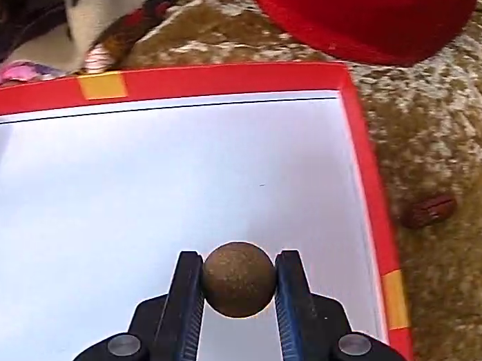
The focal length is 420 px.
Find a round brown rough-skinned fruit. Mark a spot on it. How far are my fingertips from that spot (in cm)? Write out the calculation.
Where the fingertips would meet: pixel (238, 260), depth ≈ 13.1 cm
Round brown rough-skinned fruit: pixel (239, 279), depth ≈ 10.6 cm
Ahead = object depth - fingertip depth = 10.6 - 13.1 = -2.5 cm
Right of the fingertips ≈ 0.1 cm
Down from the fingertips ≈ -0.1 cm
Straight-line distance = sqrt(ahead^2 + right^2 + down^2) = sqrt((-2.5)^2 + 0.1^2 + (-0.1)^2) = 2.5 cm
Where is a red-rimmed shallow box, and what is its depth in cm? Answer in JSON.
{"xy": [148, 88], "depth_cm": 22.1}
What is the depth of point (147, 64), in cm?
24.0
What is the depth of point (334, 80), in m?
0.222
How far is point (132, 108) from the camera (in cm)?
23.3
